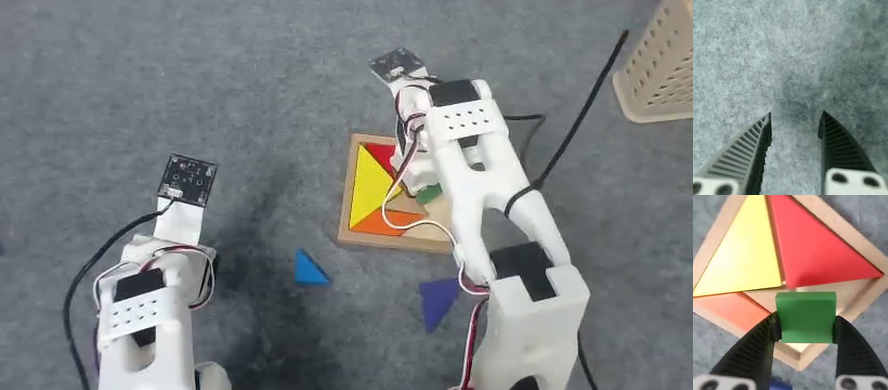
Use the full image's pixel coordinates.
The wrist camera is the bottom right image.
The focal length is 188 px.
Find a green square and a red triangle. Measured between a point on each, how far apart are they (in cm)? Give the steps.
Green square: at (806, 316), depth ≈ 12.1 cm
Red triangle: at (815, 245), depth ≈ 12.9 cm
Difference in the image plane ≈ 4.8 cm
Depth difference = 12.9 − 12.1 = 0.8 cm
Straight-line distance = √(difference in the image plane² + depth difference²) = √(4.8² + 0.8²) = 4.9 cm
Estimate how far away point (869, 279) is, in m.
0.146
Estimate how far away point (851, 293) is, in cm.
15.1
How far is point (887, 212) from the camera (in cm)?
13.2
